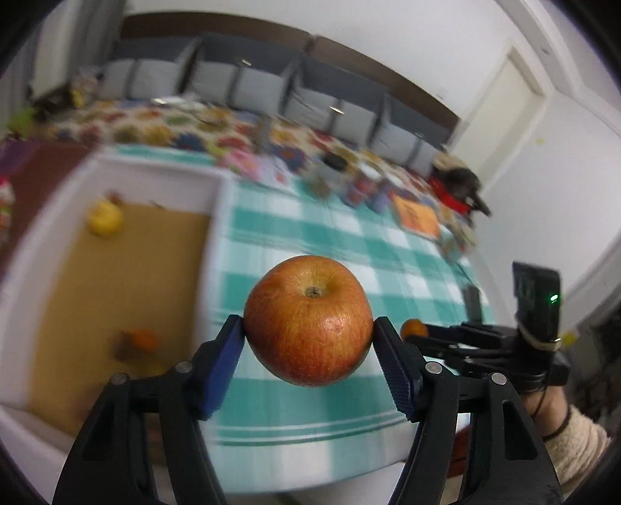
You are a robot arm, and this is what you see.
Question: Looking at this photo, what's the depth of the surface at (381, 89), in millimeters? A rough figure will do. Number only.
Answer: 1175

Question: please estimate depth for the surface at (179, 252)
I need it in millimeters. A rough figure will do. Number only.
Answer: 378

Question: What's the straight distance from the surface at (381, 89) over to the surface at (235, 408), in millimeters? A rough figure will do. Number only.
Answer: 1641

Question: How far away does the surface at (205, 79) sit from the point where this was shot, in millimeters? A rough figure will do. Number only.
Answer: 930

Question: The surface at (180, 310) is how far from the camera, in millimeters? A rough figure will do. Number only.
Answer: 318

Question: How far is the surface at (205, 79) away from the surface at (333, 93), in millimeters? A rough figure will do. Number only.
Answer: 719

